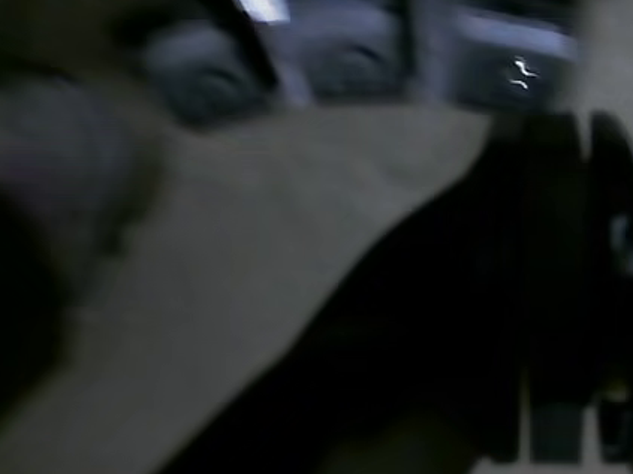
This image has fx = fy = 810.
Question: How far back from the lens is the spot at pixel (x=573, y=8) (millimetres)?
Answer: Roughly 600 millimetres.

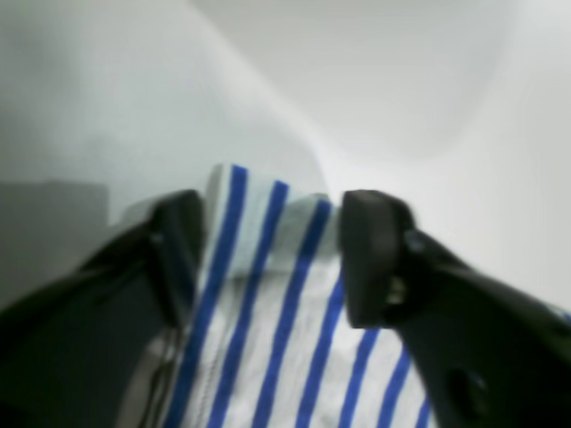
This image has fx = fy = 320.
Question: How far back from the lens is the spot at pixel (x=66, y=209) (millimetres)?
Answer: Roughly 109 millimetres.

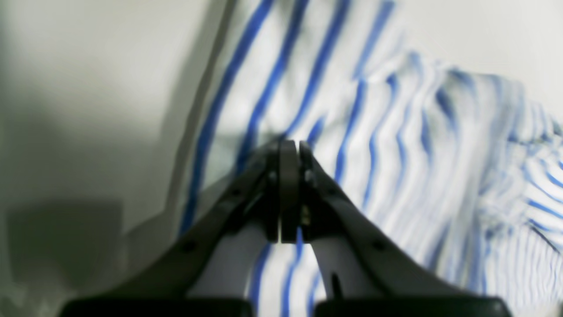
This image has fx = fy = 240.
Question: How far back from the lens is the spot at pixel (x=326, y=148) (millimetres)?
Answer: Roughly 148 millimetres.

